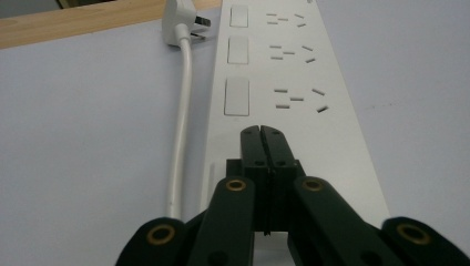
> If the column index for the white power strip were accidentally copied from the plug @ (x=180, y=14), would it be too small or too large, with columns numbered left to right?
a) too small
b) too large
a
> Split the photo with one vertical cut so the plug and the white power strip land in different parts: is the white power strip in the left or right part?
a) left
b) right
b
